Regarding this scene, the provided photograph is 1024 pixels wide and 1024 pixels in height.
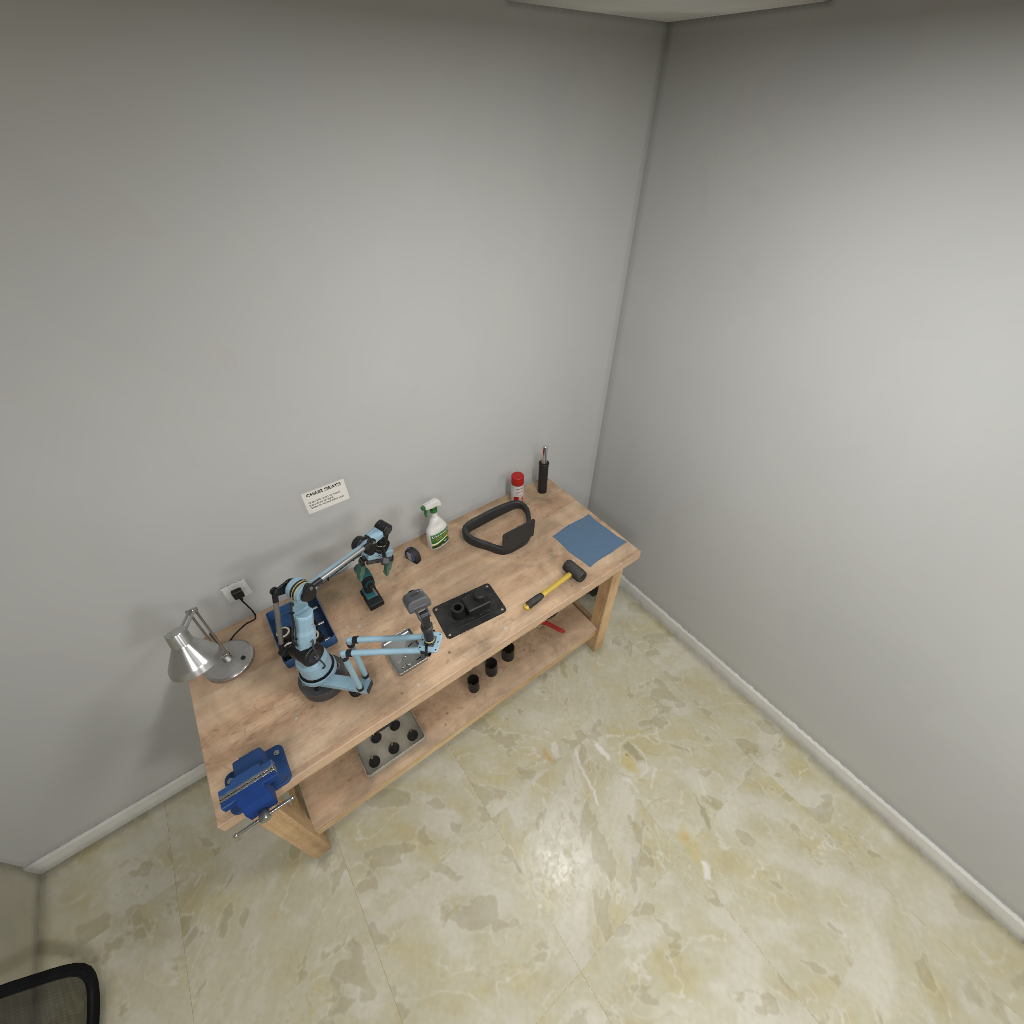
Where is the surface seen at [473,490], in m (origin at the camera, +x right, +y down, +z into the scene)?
(-0.190, -0.106, 2.155)

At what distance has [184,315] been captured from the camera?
1.121 metres

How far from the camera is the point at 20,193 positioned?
0.866 metres

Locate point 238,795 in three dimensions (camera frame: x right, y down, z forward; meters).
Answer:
(-0.754, 0.781, 1.202)

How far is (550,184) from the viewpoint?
1.512 metres

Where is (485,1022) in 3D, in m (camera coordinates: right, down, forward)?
(-0.095, 1.827, 1.560)

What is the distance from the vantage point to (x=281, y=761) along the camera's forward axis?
4.478ft

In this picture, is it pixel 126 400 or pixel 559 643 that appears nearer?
pixel 126 400

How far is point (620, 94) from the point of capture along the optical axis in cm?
148.2

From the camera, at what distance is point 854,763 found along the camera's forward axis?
6.659ft

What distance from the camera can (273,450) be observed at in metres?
1.452

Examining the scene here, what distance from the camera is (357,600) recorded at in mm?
1825

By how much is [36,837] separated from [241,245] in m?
2.417

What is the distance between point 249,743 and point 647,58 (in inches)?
103.50

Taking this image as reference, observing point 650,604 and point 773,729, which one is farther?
point 650,604

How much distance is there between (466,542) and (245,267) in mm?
1307

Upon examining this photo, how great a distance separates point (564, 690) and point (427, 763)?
2.644ft

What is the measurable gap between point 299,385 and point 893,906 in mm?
3047

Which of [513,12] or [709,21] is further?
[709,21]

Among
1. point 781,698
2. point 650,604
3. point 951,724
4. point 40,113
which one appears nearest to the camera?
point 40,113

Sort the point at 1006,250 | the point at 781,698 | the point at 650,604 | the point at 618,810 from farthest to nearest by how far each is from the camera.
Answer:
the point at 650,604 > the point at 781,698 > the point at 618,810 > the point at 1006,250

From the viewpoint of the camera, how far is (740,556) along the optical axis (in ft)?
6.821

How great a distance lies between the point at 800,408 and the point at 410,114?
1.554 meters
